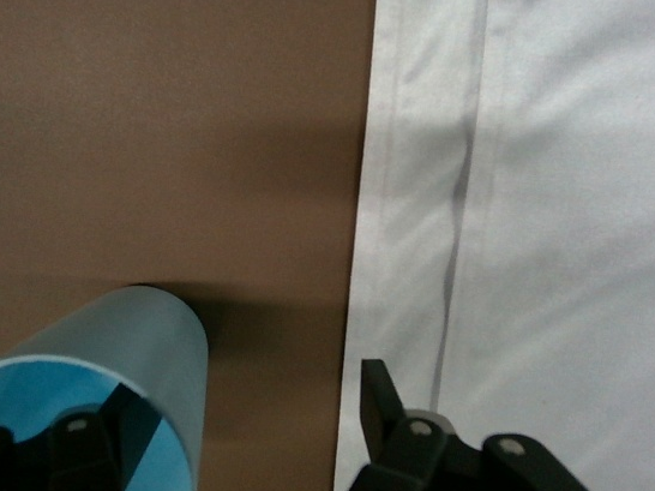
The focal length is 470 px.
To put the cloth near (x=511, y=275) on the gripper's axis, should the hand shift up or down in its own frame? Up.
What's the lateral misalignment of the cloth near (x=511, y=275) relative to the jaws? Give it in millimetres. 105 mm to the right.
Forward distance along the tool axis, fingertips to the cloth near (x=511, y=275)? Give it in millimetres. 38 mm.
